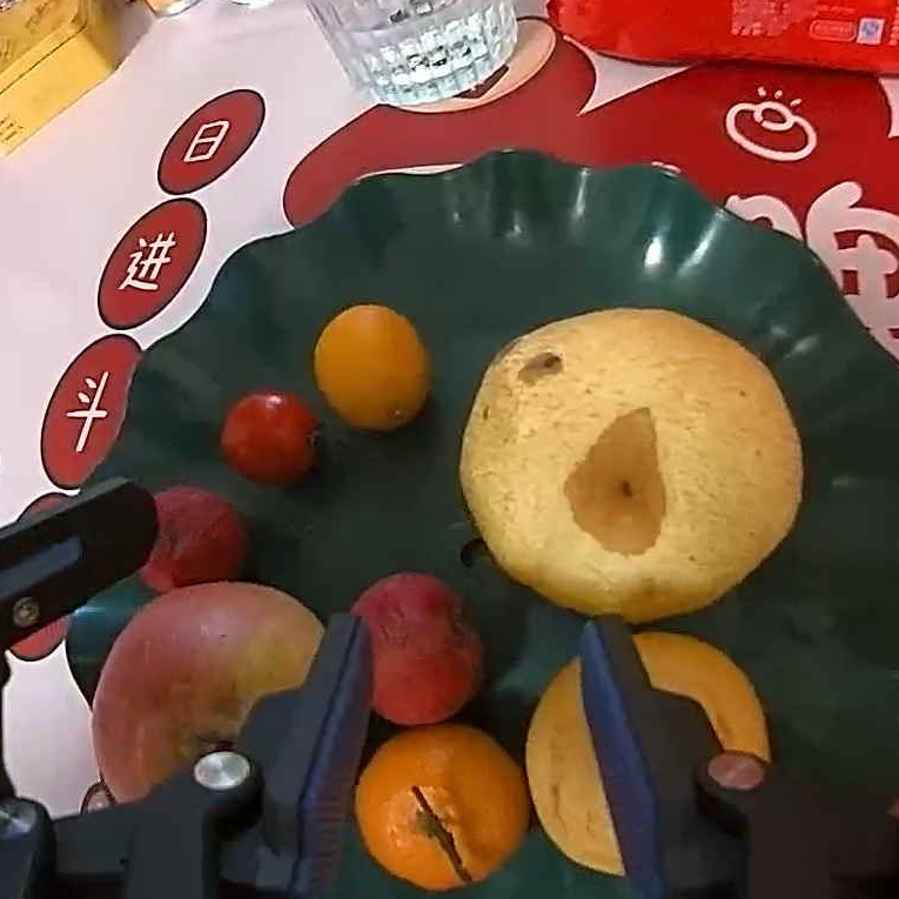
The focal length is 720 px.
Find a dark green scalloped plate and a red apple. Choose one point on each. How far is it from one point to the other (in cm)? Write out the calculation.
Dark green scalloped plate: pixel (502, 245), depth ≈ 20.7 cm
Red apple: pixel (429, 658), depth ≈ 15.0 cm
Gap in the image plane ≈ 10.7 cm
Depth gap = 20.7 − 15.0 = 5.7 cm
Straight-line distance = √(gap in the image plane² + depth gap²) = √(10.7² + 5.7²) = 12.1 cm
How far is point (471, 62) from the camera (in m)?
0.253
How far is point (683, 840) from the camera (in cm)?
6.7
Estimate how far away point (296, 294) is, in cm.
21.7
